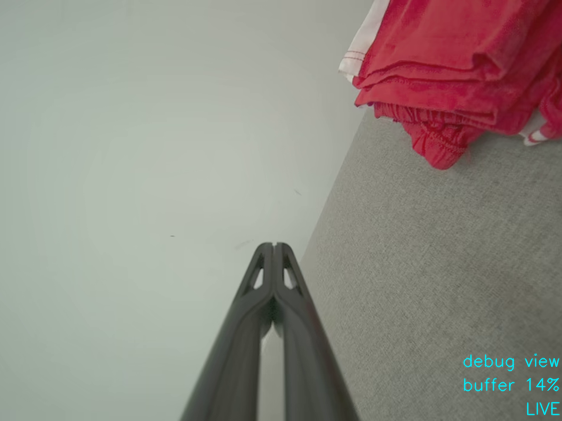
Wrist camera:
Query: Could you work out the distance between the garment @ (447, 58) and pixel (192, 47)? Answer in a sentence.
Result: It's about 45.0 centimeters.
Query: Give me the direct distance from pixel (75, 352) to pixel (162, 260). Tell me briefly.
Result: Approximately 30.0 centimeters.
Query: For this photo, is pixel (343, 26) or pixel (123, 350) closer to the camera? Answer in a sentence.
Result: It's pixel (343, 26).
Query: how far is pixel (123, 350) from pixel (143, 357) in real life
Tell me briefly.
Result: Estimated: 4.5 centimeters.
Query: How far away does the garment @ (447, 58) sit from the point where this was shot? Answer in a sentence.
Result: The depth is 13.0 centimeters.
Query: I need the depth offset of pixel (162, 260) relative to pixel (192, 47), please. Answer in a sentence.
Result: The gap is 10.5 centimeters.
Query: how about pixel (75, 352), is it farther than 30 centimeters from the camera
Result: yes
